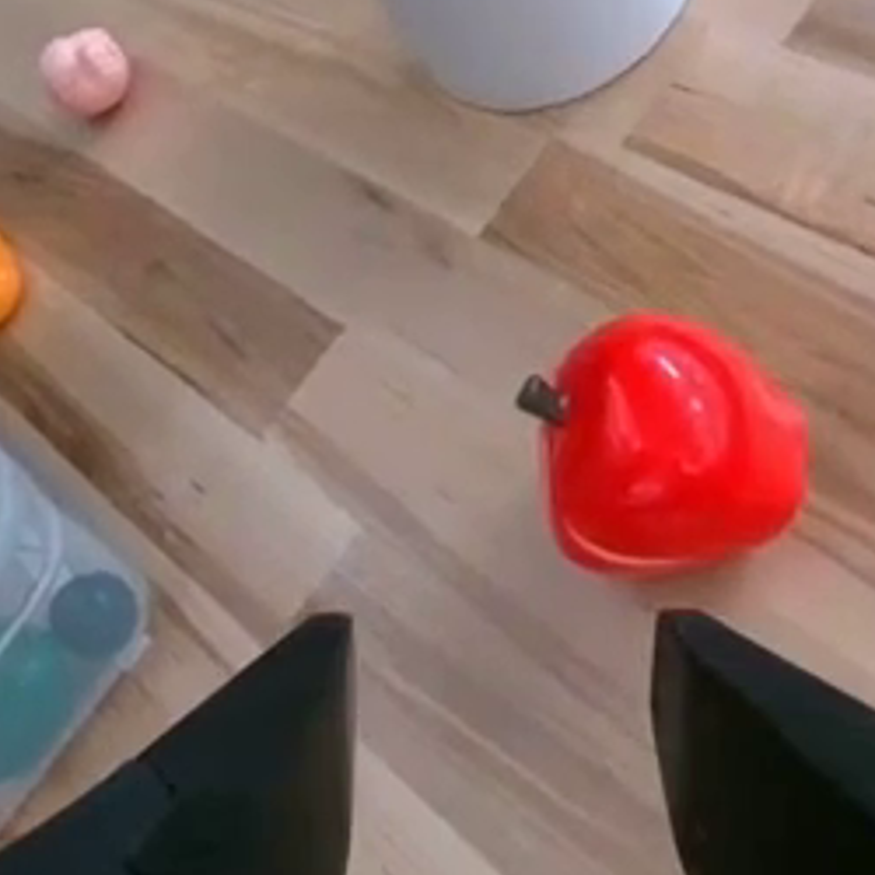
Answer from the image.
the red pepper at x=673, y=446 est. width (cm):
5.7
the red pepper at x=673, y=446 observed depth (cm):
23.7
